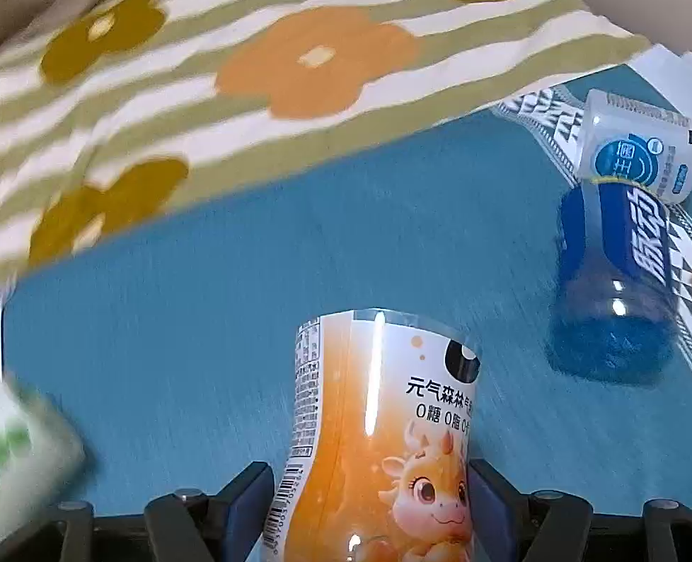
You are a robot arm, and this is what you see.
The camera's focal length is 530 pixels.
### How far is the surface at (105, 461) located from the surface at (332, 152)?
454 millimetres.

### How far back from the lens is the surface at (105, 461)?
252 millimetres.

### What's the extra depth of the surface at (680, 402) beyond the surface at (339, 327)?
94 millimetres.

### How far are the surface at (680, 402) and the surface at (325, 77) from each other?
614 millimetres.

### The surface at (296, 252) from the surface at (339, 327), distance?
175 millimetres.

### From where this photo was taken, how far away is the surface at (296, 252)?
312 millimetres.

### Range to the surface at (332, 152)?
616 millimetres.

